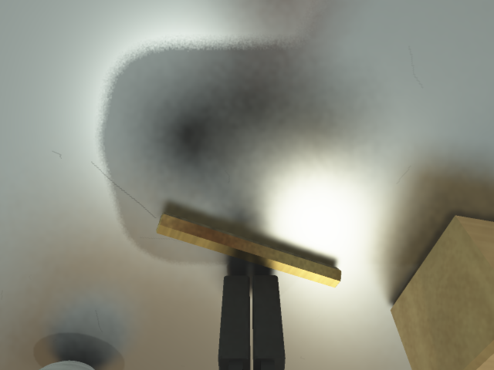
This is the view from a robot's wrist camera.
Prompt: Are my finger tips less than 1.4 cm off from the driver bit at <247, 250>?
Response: no

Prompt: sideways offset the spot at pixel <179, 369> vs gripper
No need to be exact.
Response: Approximately 3 cm left.

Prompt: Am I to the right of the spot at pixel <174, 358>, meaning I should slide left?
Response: yes

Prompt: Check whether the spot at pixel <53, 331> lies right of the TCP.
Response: no

